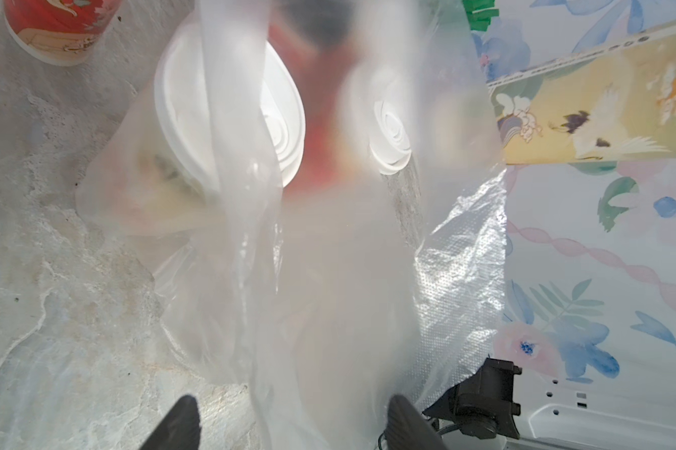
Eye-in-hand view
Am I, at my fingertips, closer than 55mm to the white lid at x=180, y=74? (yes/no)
No.
